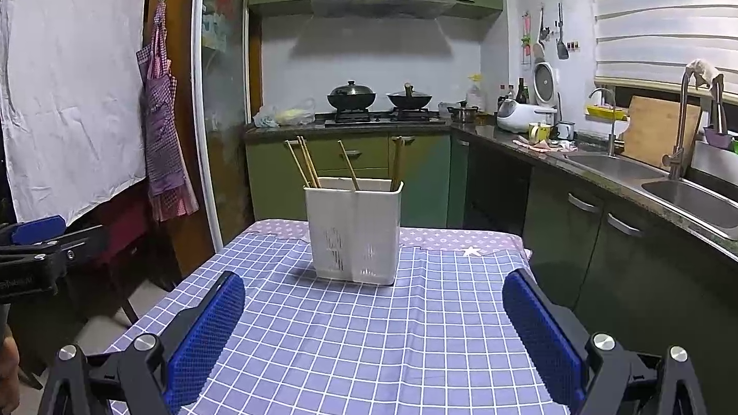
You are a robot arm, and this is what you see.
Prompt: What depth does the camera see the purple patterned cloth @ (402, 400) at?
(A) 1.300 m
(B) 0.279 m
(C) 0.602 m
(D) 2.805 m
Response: (B)

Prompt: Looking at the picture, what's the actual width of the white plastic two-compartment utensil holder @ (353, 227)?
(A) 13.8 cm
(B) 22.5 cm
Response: (A)

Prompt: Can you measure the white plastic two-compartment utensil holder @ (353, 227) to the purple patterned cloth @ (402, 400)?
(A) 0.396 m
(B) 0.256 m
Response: (B)

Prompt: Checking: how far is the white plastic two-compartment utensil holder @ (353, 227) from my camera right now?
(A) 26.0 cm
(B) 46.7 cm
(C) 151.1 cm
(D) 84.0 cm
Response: (B)

